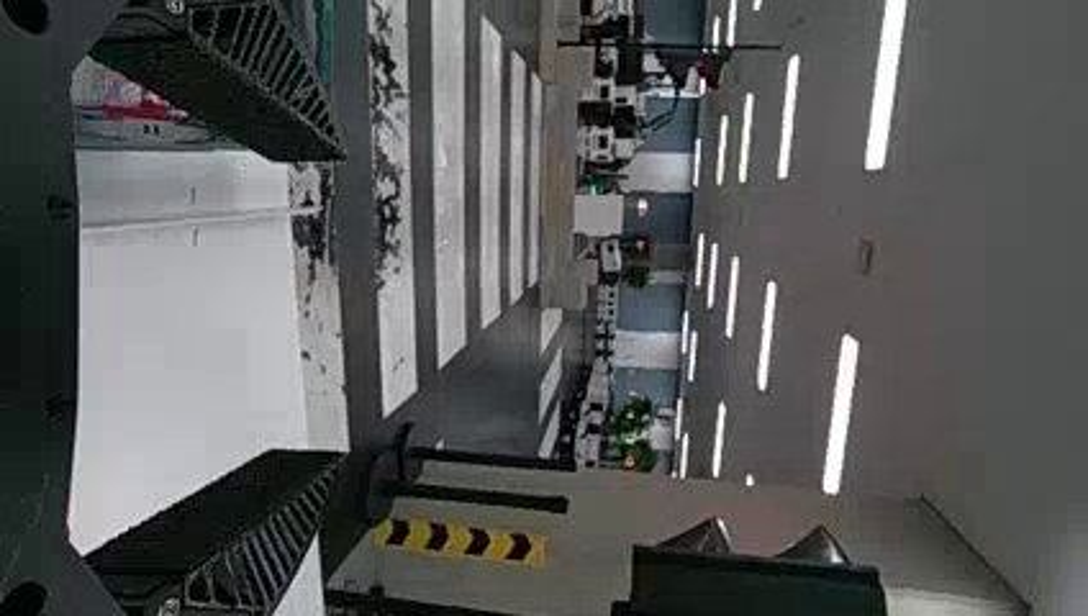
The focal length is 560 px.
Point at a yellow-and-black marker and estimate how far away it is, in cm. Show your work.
Position in the image: (442, 540)
Edge pixels: (375, 532), (546, 551)
Size in pixels = sqrt((546 - 375)**2 + (551 - 532)**2) = 172 px
Real size ~ 79.7 cm
Depth = focal length * real size / size in pixels = 560 * 79.7 / 172 = 259.5 cm
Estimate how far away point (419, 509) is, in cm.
267.1
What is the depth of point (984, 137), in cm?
256.4
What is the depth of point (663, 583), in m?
1.669
